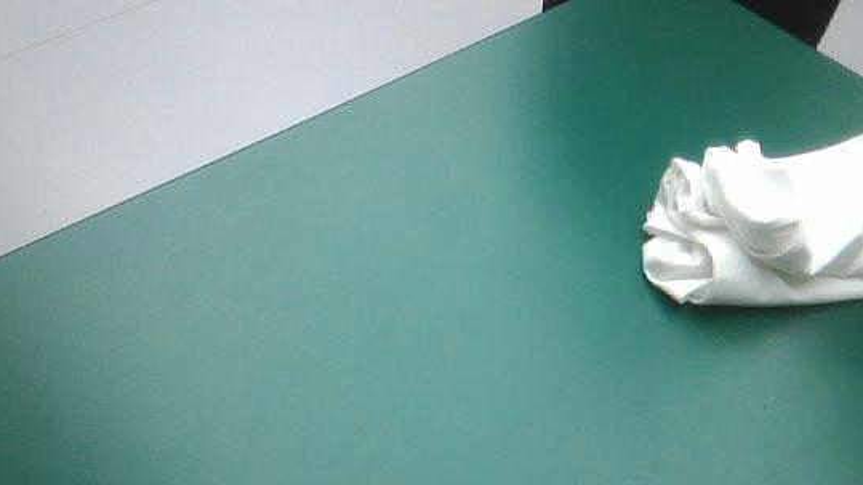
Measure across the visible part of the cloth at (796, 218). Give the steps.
True span ≈ 11.7 cm
Endpoints: (788, 157), (807, 303)
Apparent span = √((807 − 788)² + (303 − 157)²) = 147 px
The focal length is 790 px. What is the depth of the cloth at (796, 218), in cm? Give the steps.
Depth = focal length × true span / apparent span = 790 × 11.7 / 147 = 62.9 cm
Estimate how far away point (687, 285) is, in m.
0.620
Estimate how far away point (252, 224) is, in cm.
69.5
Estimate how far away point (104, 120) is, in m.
0.784
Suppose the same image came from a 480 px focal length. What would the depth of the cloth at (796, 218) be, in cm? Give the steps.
Depth = focal length × true span / apparent span = 480 × 11.7 / 147 = 38.2 cm
